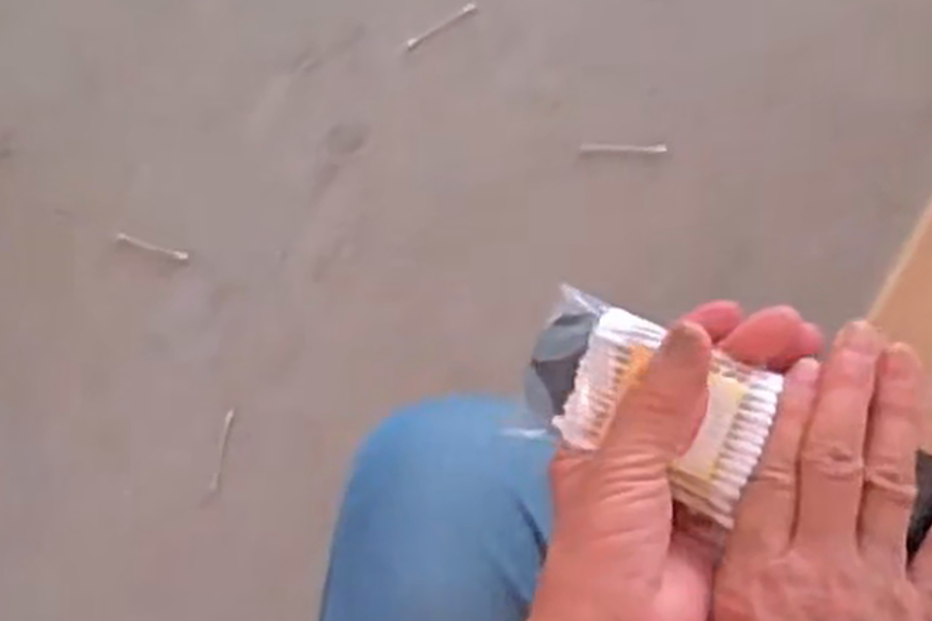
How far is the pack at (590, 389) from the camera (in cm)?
41.5
